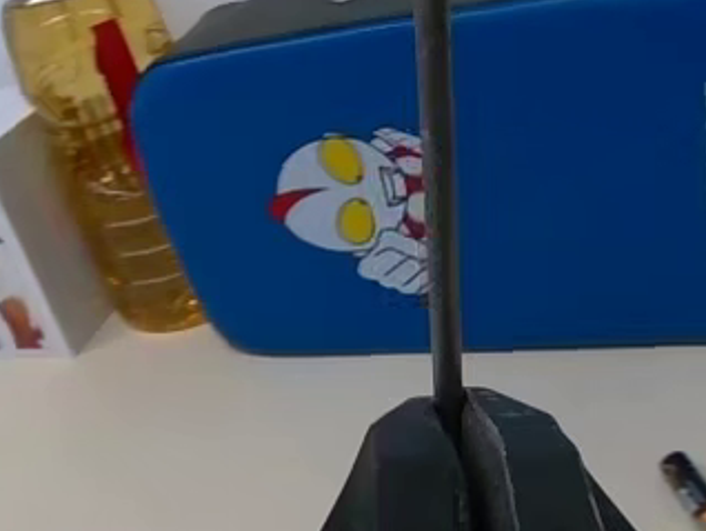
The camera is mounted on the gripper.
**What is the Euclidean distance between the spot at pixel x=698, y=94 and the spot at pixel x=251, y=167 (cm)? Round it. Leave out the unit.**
23

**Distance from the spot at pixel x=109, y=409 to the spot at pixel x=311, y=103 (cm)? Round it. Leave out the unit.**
23

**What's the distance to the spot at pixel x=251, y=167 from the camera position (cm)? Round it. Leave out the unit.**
48

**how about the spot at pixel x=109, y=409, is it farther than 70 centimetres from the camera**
No

